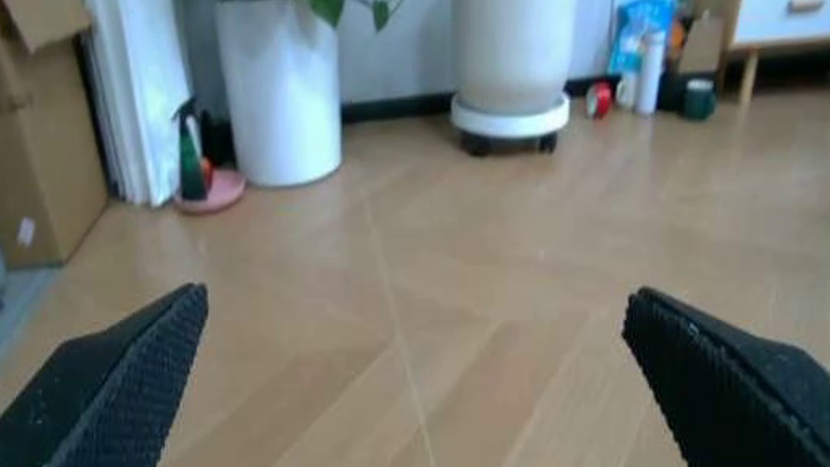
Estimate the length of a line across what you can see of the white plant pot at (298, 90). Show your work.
Physical span ≈ 34.4 cm
Endpoints: (226, 96), (338, 88)
Span in the image = √((338 − 226)² + (96 − 88)²) = 112 px
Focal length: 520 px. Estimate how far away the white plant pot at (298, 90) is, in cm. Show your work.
Depth = focal length × physical span / span in the image = 520 × 34.4 / 112 = 159.7 cm
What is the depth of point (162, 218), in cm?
154.0
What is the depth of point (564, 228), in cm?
135.3
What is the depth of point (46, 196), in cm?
129.0
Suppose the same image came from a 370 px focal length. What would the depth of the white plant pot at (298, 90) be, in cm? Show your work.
Depth = focal length × physical span / span in the image = 370 × 34.4 / 112 = 113.6 cm
